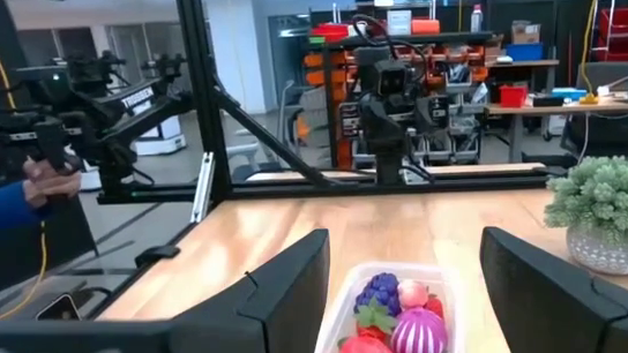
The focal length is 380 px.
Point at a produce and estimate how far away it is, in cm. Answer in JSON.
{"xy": [419, 339], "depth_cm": 32.8}
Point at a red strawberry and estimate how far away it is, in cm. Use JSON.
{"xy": [434, 306], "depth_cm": 37.9}
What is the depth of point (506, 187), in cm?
76.6
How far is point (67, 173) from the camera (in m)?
0.554
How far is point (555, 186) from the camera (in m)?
0.488
